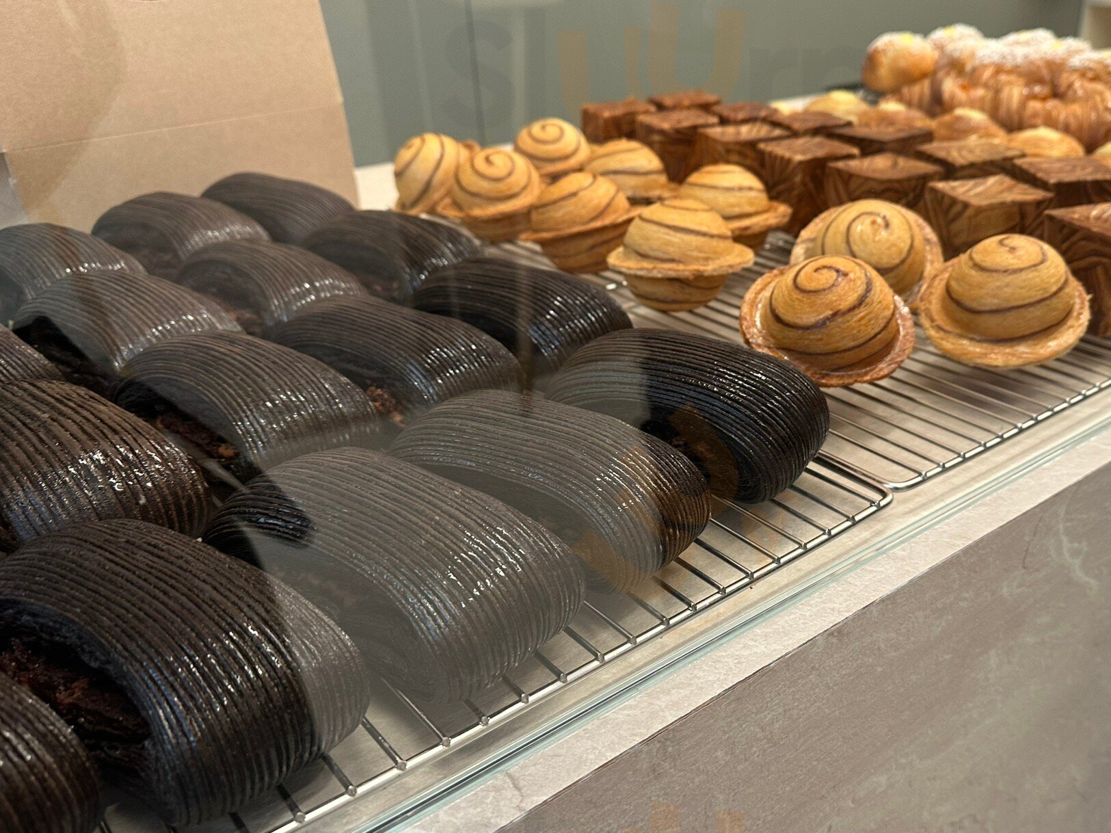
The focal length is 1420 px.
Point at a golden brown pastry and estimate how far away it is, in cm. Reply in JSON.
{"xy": [829, 321], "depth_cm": 66.4}
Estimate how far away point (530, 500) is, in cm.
54.6
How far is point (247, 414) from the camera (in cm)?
57.1
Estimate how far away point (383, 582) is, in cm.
49.8
